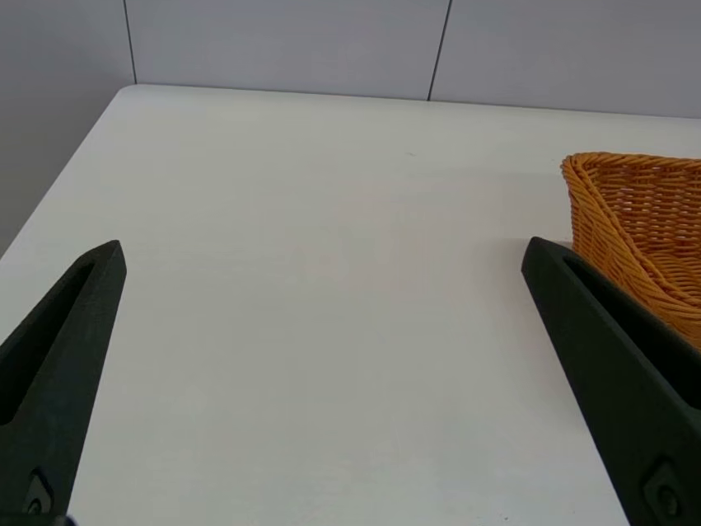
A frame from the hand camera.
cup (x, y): no cup in this image
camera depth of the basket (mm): 340
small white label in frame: NO
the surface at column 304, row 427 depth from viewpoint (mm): 334
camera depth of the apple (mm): not in the image
